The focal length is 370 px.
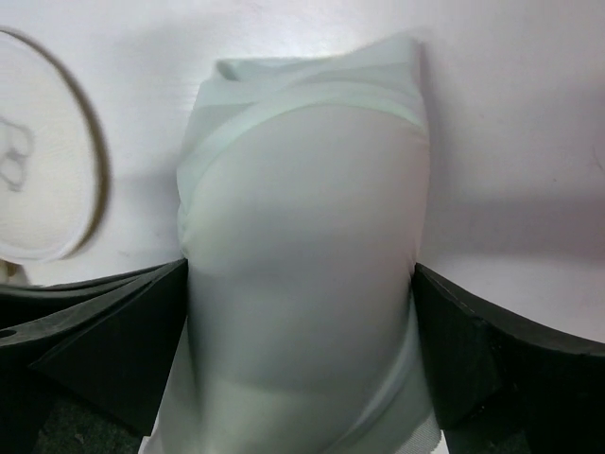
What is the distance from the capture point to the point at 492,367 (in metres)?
0.079

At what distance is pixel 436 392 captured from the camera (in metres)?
0.114

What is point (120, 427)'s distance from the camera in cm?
9.7

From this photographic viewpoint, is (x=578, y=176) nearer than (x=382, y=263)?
No

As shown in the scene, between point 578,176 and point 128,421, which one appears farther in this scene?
point 578,176

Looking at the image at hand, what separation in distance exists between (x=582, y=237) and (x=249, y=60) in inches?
7.37

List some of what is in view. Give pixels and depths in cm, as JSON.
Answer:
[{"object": "bra", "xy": [302, 189], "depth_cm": 12.9}]

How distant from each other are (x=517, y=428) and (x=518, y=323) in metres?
0.024

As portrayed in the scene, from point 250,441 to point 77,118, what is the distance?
0.721 feet

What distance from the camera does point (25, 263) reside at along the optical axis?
0.276 meters

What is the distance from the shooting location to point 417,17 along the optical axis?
0.168 metres

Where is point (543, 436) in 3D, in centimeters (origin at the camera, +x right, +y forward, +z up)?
(4.1, 6.5, -3.8)

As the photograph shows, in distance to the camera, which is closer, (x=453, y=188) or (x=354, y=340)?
(x=354, y=340)

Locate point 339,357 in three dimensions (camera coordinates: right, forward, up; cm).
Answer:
(1.0, 12.4, -4.4)

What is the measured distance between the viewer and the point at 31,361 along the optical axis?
6.6cm

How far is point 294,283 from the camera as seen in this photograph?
0.125m

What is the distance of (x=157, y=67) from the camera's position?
21.4 centimetres

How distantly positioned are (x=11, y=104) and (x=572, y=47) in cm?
32.3
